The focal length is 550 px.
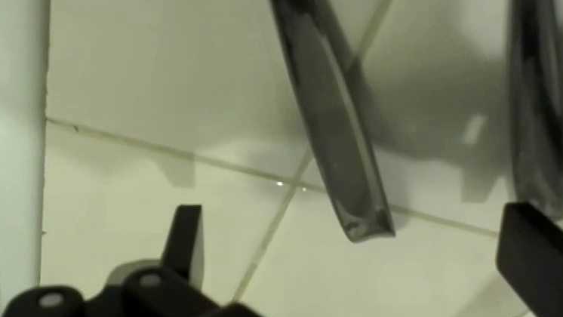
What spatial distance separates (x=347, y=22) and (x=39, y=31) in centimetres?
8.4

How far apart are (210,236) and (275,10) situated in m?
0.10

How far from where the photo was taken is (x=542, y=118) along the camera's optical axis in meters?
0.16

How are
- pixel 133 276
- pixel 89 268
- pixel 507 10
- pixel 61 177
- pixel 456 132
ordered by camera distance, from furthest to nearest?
pixel 89 268, pixel 61 177, pixel 456 132, pixel 507 10, pixel 133 276

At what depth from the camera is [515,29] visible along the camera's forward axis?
141 mm

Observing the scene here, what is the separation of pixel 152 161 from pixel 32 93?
0.04 m

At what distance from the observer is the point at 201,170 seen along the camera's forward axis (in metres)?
0.18

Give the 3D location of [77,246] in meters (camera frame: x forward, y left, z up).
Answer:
(0.216, 0.081, -0.035)

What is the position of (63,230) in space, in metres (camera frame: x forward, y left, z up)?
(0.209, 0.084, -0.028)

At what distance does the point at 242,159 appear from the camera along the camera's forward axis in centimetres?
17.8

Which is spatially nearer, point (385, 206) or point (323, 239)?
point (385, 206)

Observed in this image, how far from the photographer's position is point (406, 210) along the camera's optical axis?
19.2 cm

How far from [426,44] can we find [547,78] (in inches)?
1.35

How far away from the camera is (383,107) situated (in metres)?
0.16

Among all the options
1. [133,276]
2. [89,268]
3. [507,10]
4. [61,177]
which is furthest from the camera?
[89,268]

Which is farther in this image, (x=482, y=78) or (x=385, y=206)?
(x=385, y=206)

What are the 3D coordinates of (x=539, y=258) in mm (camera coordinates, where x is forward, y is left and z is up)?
(142, -64, -25)

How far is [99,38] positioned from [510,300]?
0.18 metres

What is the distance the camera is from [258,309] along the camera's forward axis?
0.794 ft

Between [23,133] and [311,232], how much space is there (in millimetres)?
105

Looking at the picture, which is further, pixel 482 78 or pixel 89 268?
pixel 89 268

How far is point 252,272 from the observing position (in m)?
0.22

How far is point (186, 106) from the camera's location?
0.16 metres
